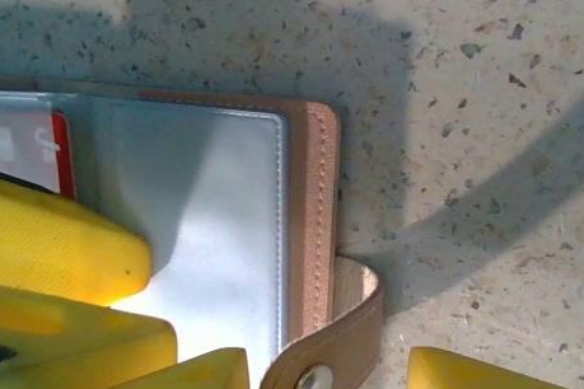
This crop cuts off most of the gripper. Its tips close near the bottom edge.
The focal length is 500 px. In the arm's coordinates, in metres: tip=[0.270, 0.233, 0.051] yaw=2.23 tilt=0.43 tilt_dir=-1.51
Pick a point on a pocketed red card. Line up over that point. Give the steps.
Pocketed red card: at (22, 144)
Where the gripper would land: (346, 344)
Error right in the picture ≈ -0.108 m
Error up in the picture ≈ 0.035 m
Picture right, in the arm's axes = (cos(yaw), sin(yaw)) = (cos(2.23), sin(2.23)) = (-0.612, 0.790)
Picture up, in the arm's axes = (-sin(yaw), cos(yaw)) = (-0.790, -0.612)
Move = error right * picture right + error up * picture up = -0.108 * (-0.612, 0.790) + 0.035 * (-0.790, -0.612) = (0.038, -0.107) m
Target = tip + move = (0.270, 0.233) + (0.038, -0.107) = (0.308, 0.126) m
Length of the move = sqrt(0.038^2 + (-0.107)^2) = 0.114 m
Lined up to begin with (within 0.02 m)? 0.114 >= 0.02, so no
